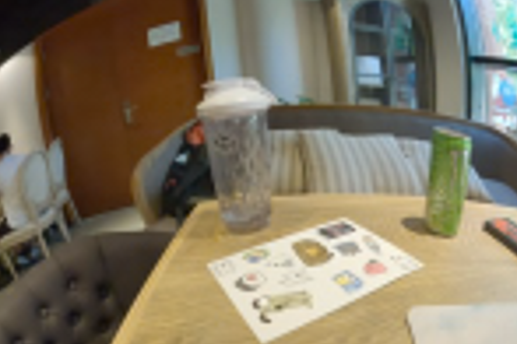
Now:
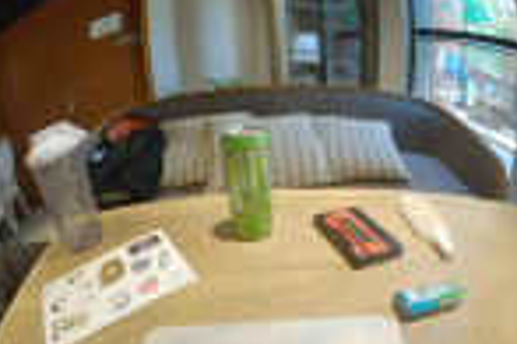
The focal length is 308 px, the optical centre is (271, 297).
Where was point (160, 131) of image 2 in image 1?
hidden
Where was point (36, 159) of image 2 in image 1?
[217, 109]
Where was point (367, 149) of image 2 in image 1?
hidden
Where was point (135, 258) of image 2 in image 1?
[335, 241]
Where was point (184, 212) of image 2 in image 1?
[358, 206]
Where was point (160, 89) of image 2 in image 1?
hidden
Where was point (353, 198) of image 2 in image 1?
[495, 211]
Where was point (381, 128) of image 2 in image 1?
hidden
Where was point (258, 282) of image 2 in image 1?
[476, 272]
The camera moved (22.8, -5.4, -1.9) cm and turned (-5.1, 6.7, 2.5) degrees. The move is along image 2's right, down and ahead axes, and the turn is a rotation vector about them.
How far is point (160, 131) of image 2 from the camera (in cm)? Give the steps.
Match in image 1: hidden, so can't triangulate
Depth by eye: about 121.8 cm
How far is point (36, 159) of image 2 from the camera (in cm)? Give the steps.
Match in image 1: (217, 109)
Lens distortion: too large to triangulate
Depth by eye: about 30.6 cm
